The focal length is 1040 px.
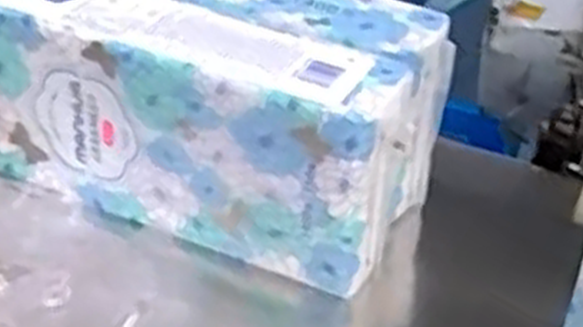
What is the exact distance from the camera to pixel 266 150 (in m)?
0.713

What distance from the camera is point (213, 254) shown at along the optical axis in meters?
0.795

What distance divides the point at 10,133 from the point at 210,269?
18.2 cm

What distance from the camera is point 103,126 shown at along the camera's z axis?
76.0 cm

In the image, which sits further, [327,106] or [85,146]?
[85,146]

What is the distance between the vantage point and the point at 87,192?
31.95 inches

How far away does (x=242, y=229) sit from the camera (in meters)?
0.766

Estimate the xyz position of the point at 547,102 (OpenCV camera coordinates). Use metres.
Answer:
(0.295, -0.071, 1.179)

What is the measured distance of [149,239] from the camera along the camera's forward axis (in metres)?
0.816

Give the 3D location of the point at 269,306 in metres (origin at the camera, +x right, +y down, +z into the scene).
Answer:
(-0.017, 0.110, 0.800)

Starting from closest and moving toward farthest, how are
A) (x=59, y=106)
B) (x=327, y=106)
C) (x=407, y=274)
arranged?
1. (x=327, y=106)
2. (x=59, y=106)
3. (x=407, y=274)

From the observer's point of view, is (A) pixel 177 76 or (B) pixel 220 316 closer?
(A) pixel 177 76

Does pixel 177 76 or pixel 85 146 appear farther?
pixel 85 146

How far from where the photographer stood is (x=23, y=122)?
0.784 metres

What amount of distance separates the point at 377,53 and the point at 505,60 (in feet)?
1.623

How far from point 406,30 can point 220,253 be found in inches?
8.56

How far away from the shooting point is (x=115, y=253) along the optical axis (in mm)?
760

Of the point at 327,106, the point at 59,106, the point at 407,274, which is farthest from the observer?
the point at 407,274

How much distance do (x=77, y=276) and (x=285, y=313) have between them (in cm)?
15.8

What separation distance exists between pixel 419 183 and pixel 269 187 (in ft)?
0.492

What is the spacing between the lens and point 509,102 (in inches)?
48.38

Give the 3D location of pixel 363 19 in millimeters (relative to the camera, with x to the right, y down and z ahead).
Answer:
(53, -106, 764)

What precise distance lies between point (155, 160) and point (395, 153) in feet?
0.596
